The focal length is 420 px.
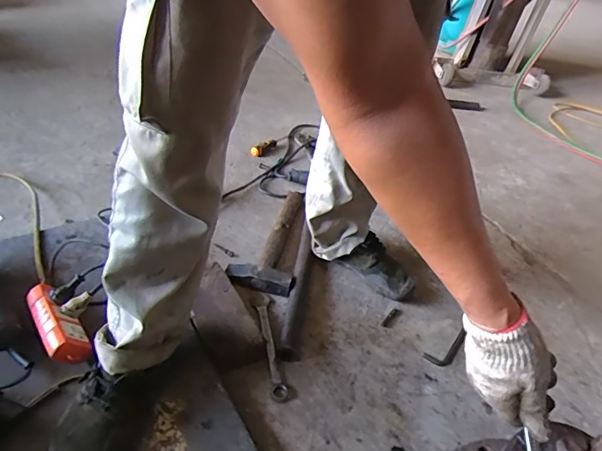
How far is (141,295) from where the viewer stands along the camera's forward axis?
1.822 feet

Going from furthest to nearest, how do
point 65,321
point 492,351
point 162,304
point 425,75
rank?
point 65,321 > point 162,304 > point 492,351 > point 425,75

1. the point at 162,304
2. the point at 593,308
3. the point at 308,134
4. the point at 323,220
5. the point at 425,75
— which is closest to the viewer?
the point at 425,75

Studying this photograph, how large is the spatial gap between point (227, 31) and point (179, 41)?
0.166ft

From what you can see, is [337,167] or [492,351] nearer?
[492,351]

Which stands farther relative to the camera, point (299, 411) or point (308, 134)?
point (308, 134)

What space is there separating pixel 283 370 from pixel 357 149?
550 mm

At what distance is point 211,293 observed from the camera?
2.637 ft

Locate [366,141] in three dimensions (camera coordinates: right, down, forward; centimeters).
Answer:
(4.6, -5.9, 29.8)

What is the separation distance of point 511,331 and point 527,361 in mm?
34

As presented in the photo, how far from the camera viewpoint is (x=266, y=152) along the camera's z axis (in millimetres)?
1278

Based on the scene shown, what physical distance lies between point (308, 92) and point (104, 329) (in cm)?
110.7

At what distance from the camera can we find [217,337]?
0.735m

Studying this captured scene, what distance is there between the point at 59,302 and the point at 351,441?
523 mm

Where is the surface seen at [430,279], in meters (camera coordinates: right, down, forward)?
(0.297, 0.125, 0.975)

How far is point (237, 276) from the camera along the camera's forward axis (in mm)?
849

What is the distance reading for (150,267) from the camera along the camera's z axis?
1.788 ft

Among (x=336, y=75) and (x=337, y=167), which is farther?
(x=337, y=167)

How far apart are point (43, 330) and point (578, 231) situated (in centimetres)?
133.3

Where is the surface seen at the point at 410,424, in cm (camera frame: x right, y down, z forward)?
(18.2, 33.0, 70.3)

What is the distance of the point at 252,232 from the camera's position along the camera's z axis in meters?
1.008

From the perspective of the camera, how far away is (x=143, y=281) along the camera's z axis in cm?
55.9

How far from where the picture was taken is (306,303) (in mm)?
839
